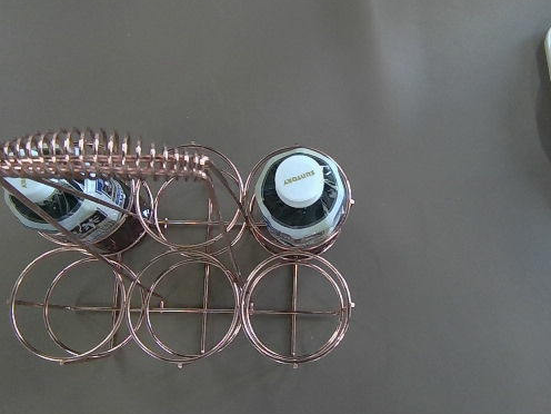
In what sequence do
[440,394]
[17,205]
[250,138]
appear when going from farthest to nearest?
1. [250,138]
2. [440,394]
3. [17,205]

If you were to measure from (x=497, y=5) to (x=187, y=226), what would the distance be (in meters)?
0.424

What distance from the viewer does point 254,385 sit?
19.26 inches

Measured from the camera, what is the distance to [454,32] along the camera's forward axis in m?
0.573

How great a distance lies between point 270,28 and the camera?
0.577 meters

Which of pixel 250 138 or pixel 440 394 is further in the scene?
pixel 250 138

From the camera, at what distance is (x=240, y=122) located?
552mm

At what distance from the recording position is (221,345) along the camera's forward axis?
489mm

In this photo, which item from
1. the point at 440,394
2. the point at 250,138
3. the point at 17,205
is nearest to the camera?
the point at 17,205

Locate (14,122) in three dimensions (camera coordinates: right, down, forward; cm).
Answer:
(-27.0, -8.7, 55.5)

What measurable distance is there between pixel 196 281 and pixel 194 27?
27.7 centimetres

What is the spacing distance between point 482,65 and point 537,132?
95 mm

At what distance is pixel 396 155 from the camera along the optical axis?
1.774 feet

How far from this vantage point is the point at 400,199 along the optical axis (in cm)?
52.9

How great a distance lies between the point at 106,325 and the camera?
506mm

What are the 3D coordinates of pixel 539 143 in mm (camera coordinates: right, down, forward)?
(282, -69, 542)

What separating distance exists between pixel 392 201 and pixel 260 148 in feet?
0.487

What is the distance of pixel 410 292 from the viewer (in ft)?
1.664

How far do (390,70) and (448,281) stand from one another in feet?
0.768

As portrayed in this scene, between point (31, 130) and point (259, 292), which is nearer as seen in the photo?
point (259, 292)

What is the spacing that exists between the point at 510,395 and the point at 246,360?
0.258 m

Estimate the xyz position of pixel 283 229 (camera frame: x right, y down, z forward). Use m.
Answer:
(0.006, 0.016, 0.352)
